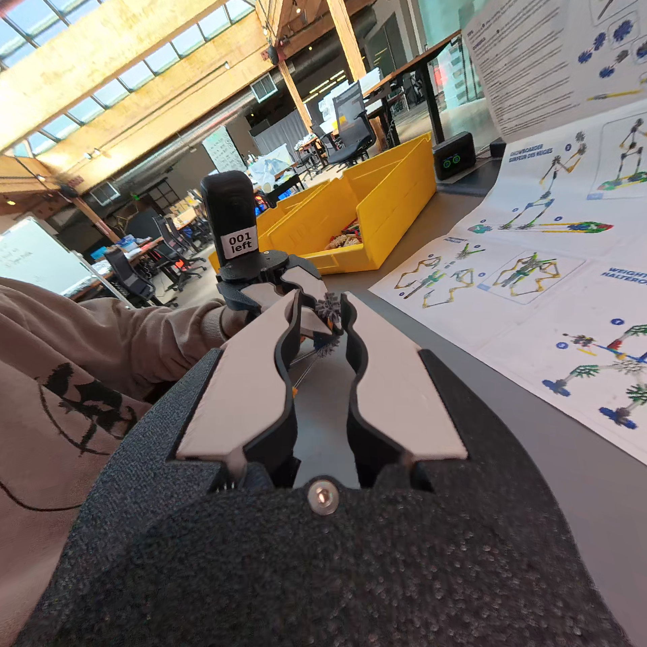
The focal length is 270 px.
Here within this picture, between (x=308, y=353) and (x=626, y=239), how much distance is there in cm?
31.7

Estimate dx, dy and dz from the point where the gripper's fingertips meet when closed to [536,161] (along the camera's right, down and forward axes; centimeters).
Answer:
(25.4, -17.9, 17.1)

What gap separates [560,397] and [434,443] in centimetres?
16.8

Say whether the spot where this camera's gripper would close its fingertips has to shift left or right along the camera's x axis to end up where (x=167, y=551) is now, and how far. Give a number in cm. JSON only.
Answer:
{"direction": "left", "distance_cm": 2.6}

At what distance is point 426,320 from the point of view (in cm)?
28.7

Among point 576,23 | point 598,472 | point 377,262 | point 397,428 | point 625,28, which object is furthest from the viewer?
point 377,262

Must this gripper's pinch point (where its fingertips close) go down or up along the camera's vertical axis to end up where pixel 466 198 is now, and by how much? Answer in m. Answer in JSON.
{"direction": "up", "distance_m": 0.195}

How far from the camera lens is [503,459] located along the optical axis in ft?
0.20

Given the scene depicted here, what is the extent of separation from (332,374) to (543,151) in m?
0.35

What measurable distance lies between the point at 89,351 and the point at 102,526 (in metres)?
0.38

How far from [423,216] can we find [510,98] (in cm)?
18.5

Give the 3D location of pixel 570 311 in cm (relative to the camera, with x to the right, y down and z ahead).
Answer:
(19.6, -1.0, 21.6)

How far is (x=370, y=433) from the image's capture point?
68 millimetres

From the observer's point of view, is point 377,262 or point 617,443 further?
point 377,262

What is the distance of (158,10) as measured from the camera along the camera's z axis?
3495mm

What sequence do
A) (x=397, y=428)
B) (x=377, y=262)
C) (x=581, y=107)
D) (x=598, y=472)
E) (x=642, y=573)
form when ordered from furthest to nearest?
(x=377, y=262), (x=581, y=107), (x=598, y=472), (x=642, y=573), (x=397, y=428)

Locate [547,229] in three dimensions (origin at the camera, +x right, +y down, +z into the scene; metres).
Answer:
(0.240, -0.100, 0.290)

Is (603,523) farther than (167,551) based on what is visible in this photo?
Yes

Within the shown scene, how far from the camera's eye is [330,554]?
45mm

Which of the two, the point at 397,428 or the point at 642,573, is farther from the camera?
the point at 642,573

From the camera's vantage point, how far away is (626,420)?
15.2 centimetres

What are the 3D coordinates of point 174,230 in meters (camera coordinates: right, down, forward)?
(-2.495, -1.557, 4.552)

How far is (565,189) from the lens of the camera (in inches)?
11.44

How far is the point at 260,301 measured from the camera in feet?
0.74

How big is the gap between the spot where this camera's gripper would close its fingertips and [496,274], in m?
0.23

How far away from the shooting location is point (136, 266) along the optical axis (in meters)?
4.35

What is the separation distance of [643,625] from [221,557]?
0.17m
